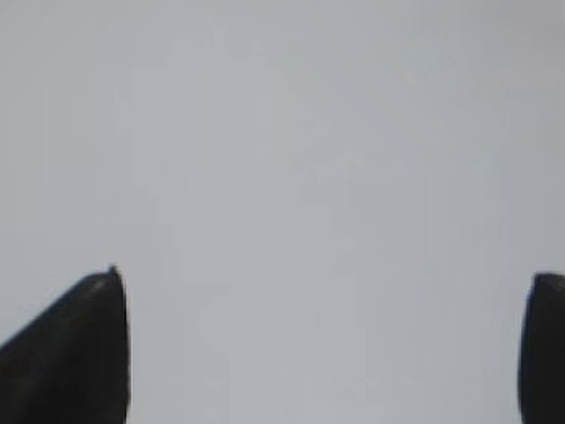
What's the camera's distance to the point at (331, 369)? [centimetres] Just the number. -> 37.0
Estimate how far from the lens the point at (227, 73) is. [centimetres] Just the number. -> 49.3
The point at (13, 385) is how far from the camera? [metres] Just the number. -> 0.089
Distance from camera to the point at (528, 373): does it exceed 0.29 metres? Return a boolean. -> False
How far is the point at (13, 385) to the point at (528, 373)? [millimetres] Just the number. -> 69
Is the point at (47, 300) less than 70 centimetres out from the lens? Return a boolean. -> True
